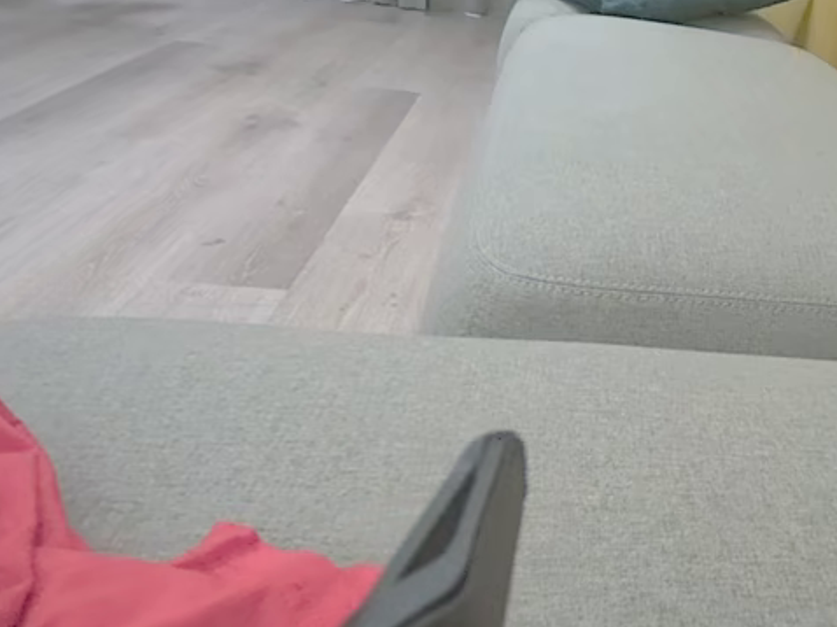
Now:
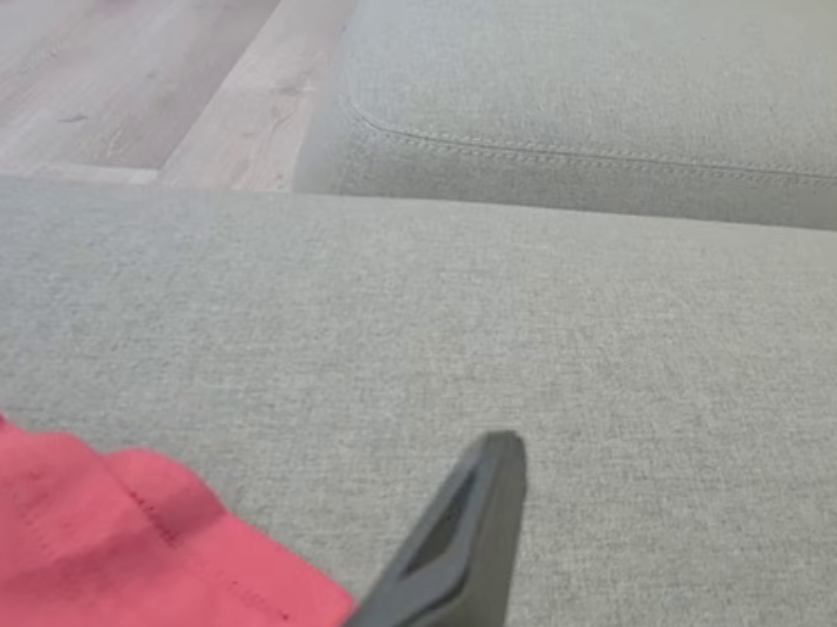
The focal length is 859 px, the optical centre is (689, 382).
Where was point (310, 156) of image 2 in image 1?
[441, 293]
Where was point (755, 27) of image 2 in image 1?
[831, 171]
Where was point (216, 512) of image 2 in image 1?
hidden
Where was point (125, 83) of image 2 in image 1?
[257, 209]
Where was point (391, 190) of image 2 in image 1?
[512, 324]
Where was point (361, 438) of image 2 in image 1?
[523, 558]
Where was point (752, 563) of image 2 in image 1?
out of view
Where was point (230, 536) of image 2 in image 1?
out of view
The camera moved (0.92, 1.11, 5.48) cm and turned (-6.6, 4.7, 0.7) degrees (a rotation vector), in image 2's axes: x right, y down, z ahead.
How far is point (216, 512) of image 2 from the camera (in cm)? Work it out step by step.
Same point in image 1: hidden, so can't triangulate
Depth by eye ≈ 19.0 cm
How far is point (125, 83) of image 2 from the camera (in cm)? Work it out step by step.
Same point in image 1: (257, 209)
Lens distortion: too large to triangulate
Depth by eye ≈ 126.5 cm
